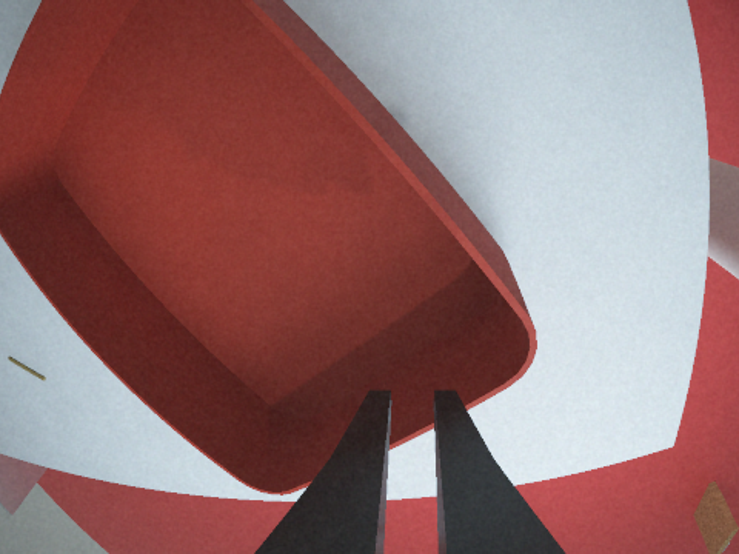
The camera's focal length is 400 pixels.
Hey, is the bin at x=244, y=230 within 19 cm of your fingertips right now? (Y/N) Y
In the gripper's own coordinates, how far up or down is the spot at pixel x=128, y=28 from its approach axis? 14.6 cm up
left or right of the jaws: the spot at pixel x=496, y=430 right
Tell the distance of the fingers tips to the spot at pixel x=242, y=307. ~16.5 cm
